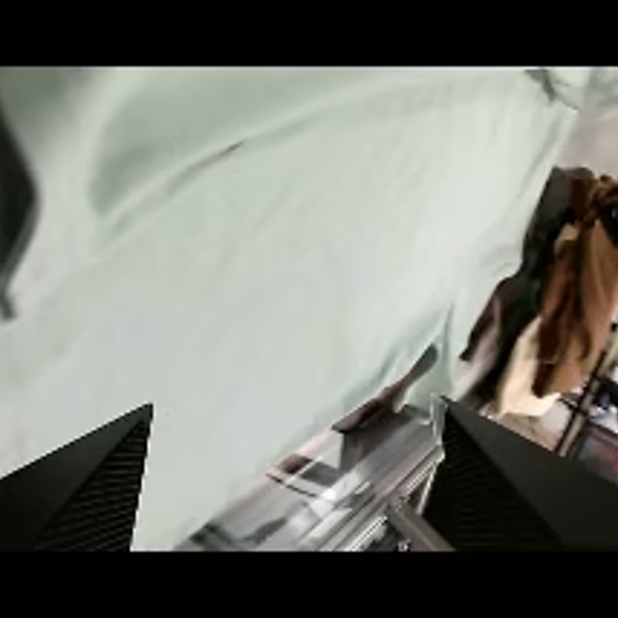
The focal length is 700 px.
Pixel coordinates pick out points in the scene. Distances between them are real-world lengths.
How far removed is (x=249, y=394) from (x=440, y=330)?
1.007ft

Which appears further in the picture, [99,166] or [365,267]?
[365,267]

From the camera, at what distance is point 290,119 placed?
31.0 cm

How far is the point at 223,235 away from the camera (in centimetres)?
30.9

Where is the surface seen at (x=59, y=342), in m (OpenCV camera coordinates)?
(-0.092, 0.012, 0.254)

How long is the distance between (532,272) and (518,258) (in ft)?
0.41

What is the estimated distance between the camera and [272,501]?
20.80 inches

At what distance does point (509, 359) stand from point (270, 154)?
0.75 m

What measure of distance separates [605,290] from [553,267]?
8.5cm

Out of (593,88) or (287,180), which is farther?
(593,88)

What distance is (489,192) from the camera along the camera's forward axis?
1.934 ft

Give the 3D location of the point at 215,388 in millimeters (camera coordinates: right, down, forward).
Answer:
(-50, 42, 366)

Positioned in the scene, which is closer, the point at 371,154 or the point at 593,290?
the point at 371,154

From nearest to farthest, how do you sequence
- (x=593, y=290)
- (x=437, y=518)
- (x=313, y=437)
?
(x=437, y=518)
(x=313, y=437)
(x=593, y=290)

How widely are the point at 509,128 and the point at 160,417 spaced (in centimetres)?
37.6

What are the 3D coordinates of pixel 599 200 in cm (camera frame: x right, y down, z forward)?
(35.3, -13.2, 85.6)

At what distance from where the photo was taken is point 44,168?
8.30 inches

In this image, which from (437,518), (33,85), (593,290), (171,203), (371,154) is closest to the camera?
(437,518)

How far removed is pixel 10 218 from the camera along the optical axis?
212 mm

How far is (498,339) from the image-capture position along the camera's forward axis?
931 millimetres

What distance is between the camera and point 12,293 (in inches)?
8.81

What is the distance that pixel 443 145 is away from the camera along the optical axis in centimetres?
46.2

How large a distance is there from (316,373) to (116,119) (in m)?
0.27
